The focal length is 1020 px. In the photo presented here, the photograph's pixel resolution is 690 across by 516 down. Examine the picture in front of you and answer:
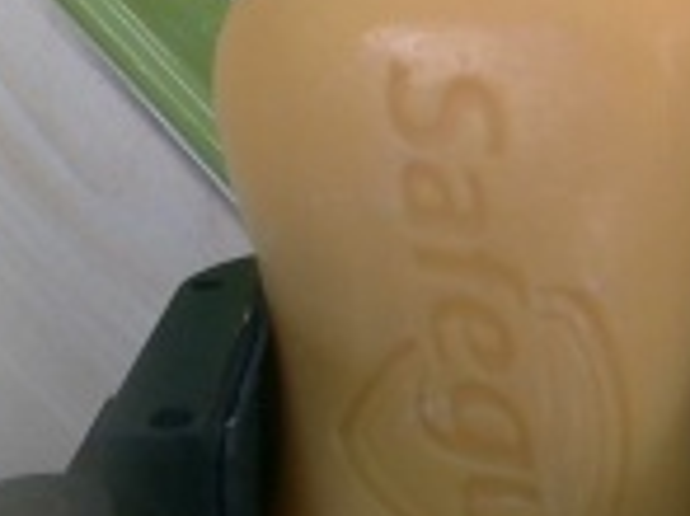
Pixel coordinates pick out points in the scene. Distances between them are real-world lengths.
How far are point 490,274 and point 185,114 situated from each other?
76 mm

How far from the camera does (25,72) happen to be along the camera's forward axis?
18.0 centimetres

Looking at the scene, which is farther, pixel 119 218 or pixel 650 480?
pixel 119 218

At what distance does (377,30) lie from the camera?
0.076 metres

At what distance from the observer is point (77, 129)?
178 mm

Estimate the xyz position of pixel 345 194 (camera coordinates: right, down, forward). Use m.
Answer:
(0.000, -0.005, 0.078)

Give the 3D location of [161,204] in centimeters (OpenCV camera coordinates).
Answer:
(-3.1, -0.9, 17.6)

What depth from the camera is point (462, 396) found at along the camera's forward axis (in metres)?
0.077

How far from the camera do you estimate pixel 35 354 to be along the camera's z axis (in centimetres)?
17.8

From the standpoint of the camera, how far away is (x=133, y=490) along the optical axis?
72mm

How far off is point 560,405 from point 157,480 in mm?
30

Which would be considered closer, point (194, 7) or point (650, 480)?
point (650, 480)

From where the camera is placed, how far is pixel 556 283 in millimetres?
75

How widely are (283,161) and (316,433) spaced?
0.022m

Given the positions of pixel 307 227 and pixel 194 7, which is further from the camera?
pixel 194 7

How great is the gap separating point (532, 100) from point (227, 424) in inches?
1.26

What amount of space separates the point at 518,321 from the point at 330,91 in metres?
0.022

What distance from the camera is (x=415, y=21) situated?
0.076 metres

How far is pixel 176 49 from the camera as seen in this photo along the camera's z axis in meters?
0.143

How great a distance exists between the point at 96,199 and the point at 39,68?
0.98 inches

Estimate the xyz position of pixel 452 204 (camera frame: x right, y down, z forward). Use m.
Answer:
(0.008, -0.004, 0.076)
